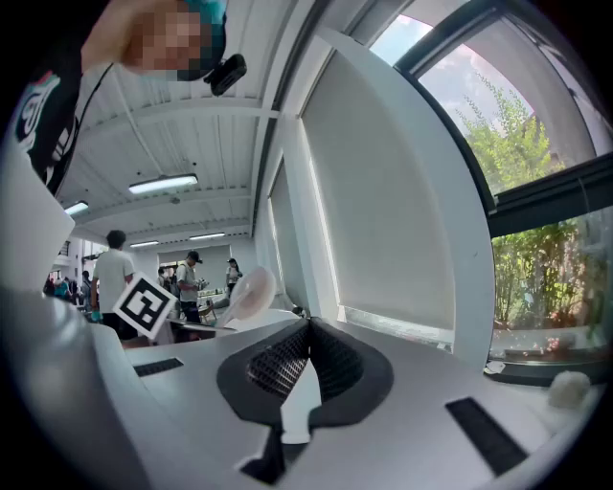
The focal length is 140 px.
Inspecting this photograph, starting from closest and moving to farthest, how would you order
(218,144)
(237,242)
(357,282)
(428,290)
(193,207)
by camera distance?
(428,290)
(357,282)
(218,144)
(193,207)
(237,242)

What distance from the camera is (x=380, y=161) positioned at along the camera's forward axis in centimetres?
63.6

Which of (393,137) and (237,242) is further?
(237,242)

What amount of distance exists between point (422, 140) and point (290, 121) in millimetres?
1409

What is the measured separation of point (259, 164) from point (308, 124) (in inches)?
49.05

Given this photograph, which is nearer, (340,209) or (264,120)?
(340,209)

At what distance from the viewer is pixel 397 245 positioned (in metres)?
0.634

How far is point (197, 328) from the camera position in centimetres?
16.6

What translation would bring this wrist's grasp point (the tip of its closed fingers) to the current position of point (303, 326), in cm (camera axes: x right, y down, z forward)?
(0.4, 0.3, -1.4)

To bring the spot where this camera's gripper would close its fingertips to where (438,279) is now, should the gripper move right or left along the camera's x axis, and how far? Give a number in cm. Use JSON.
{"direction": "right", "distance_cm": 53.9}

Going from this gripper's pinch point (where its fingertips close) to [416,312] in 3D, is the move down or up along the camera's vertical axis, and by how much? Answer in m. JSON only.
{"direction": "down", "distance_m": 0.260}

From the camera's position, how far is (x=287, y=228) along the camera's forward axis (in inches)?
84.89

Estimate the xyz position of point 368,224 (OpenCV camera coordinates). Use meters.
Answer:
(0.345, -0.121, 0.781)

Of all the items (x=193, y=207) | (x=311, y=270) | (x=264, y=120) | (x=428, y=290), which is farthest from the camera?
(x=193, y=207)

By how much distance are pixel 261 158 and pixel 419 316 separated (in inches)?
105.28

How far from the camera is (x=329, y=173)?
102.8 cm

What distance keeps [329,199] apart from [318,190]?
0.172 meters

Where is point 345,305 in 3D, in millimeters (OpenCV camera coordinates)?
(291, 459, 1045)

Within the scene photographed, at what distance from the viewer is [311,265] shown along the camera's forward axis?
3.586 ft

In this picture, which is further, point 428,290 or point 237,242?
point 237,242

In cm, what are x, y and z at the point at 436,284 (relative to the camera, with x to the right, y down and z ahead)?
(53.1, 16.0, 47.1)

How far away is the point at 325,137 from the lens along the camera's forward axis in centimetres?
100.6

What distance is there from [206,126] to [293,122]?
122.8 centimetres

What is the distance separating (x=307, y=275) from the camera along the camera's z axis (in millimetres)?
1173

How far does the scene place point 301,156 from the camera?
122.0cm

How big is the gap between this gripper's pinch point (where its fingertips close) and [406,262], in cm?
67.6

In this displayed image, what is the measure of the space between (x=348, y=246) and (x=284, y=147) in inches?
47.34
